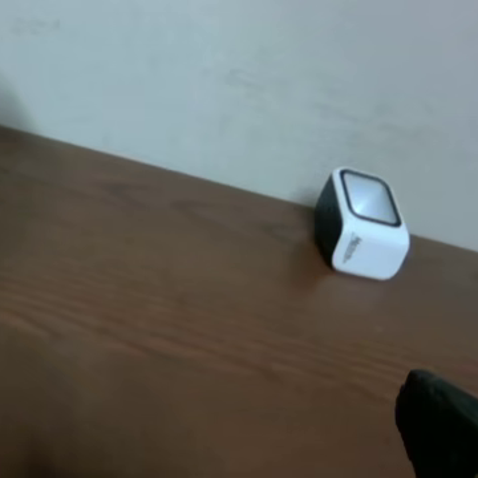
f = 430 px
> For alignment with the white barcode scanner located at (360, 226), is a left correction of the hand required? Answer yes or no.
no
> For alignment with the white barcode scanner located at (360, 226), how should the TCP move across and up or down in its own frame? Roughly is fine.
The sideways and vertical offset from the gripper's axis to the white barcode scanner located at (360, 226) is 0.19 m right and 0.12 m down.
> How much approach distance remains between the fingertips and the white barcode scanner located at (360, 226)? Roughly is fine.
The along-axis distance from the fingertips to the white barcode scanner located at (360, 226) works out to 0.36 m.
